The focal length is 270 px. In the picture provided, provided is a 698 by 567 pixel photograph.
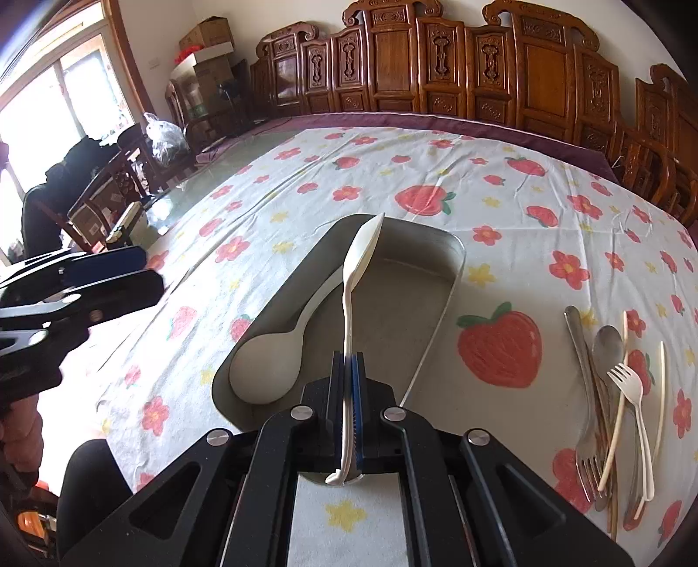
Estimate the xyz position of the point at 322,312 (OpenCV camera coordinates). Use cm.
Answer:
(-2.3, 1.7, 25.0)

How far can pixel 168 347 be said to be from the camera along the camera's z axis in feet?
0.86

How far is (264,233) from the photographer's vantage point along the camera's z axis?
0.36 metres

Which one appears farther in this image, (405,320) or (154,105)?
(154,105)

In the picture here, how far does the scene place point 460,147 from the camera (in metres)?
0.44

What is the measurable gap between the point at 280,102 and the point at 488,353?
1.83m

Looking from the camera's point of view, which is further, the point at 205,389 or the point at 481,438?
the point at 205,389

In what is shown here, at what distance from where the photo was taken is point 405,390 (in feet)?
0.63

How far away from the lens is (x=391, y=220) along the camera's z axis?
238mm

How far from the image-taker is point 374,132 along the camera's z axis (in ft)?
1.82

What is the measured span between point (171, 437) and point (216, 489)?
21.6 cm

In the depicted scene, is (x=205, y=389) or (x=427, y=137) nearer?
(x=205, y=389)

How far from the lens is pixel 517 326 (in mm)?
203

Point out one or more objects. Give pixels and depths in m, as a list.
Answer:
- white spoon [362,249]: 0.146 m
- beige spoon [271,367]: 0.191 m
- grey metal tray [454,257]: 0.218 m

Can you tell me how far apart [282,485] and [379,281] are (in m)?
0.22

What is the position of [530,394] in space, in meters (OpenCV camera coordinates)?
(0.143, 0.078, 0.164)

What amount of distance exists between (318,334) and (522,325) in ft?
0.61

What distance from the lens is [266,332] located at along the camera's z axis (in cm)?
20.2
